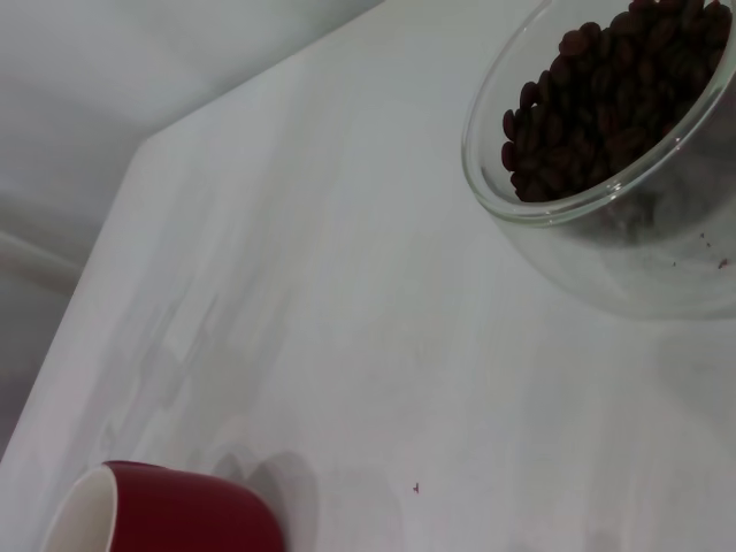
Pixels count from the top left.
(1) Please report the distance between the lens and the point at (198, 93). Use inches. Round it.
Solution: about 26 in
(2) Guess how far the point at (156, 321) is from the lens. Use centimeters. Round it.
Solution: about 55 cm
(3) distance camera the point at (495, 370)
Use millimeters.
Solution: about 261 mm
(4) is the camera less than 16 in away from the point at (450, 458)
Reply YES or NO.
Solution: YES
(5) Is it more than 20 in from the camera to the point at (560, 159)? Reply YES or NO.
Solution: NO
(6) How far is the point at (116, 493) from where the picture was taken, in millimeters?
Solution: about 279 mm
